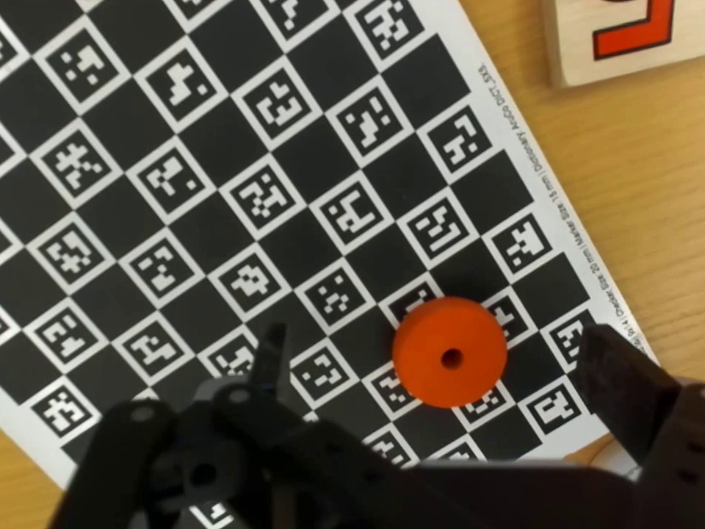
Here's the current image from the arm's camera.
Tell me the distance between the spot at pixel <217, 226> and the spot at pixel <405, 249>. Use centimeters. -> 6.0 centimetres
the depth at the spot at pixel <114, 479> (centimeters)? -> 8.8 centimetres
How far off is the spot at pixel <255, 119> from whoever took this picture (centimeters)? -> 16.0 centimetres
How far away from the viewer does the spot at pixel <217, 226> sit (centimeters)? -> 16.8 centimetres
So how far away from us is the spot at pixel <357, 221> in this picture (centimeters)? -> 17.1 centimetres
